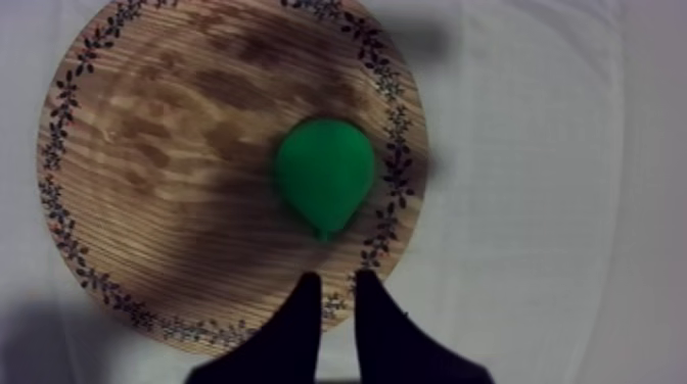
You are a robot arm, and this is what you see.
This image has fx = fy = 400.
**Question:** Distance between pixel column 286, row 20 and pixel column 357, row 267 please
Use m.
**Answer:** 0.191

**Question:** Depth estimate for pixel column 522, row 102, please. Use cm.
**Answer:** 31.7

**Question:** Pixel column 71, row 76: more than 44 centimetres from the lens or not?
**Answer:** no

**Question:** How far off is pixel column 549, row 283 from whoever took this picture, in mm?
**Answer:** 352

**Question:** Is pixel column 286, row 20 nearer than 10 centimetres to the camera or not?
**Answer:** no

